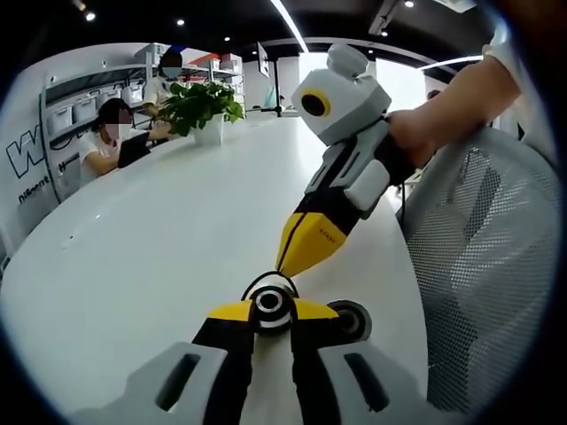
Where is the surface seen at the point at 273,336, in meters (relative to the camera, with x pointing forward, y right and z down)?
(0.119, -0.004, 0.091)

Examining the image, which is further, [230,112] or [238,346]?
[230,112]

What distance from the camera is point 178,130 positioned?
63.1 cm

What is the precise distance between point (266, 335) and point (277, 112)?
2.154 m

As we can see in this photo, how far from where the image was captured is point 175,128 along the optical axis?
24.64 inches

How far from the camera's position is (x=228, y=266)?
17.9 centimetres

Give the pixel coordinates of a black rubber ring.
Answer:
(258,282)

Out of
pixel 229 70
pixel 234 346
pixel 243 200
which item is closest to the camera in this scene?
pixel 234 346

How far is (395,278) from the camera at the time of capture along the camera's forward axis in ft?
0.500

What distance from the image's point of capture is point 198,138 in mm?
700

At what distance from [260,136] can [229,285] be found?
73.5 centimetres

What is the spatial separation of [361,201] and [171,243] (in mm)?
219

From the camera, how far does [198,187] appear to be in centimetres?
34.8

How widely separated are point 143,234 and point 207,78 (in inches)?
160.04

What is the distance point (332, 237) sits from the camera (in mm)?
114

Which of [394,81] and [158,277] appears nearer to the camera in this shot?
[158,277]

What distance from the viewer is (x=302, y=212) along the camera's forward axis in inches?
5.75

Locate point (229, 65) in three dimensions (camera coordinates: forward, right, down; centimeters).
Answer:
(323.1, -115.1, -353.0)
